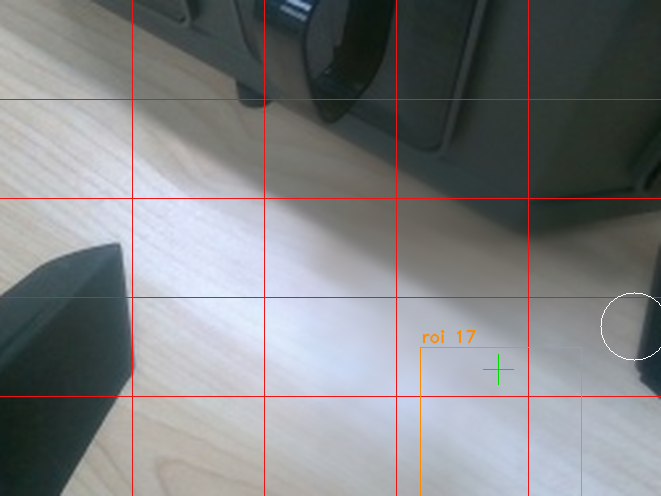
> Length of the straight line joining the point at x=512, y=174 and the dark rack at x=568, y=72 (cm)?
4.5 centimetres
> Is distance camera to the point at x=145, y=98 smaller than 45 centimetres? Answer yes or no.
yes
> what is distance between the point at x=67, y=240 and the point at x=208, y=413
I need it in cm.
8.6 centimetres
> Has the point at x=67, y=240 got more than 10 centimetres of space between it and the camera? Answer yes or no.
yes
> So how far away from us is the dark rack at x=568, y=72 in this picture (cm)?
12.5 centimetres
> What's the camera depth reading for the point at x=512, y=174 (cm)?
16.6 centimetres
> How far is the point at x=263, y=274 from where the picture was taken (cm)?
20.1 centimetres
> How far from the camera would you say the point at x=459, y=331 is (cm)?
18.8 centimetres
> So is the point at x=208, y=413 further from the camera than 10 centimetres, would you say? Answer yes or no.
yes
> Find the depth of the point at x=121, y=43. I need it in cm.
25.2 centimetres
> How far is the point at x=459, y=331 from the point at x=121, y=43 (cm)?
19.2 centimetres
